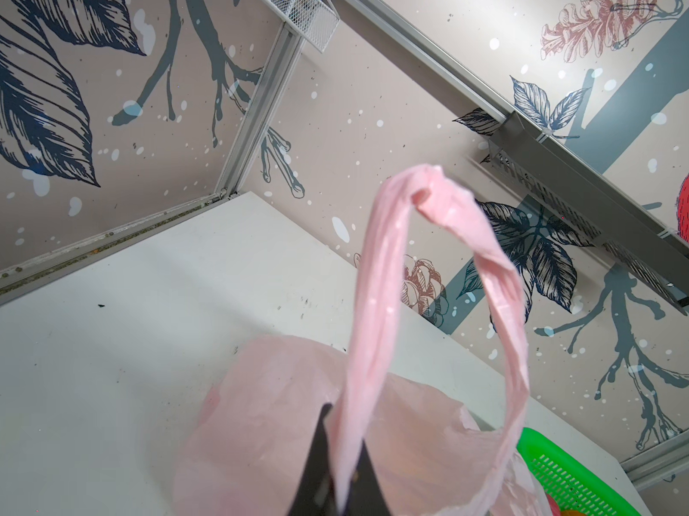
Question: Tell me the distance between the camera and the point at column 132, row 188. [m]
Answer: 0.419m

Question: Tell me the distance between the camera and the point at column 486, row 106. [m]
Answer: 0.516m

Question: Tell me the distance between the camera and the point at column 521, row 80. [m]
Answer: 0.538m

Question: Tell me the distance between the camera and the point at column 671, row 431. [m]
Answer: 0.734m

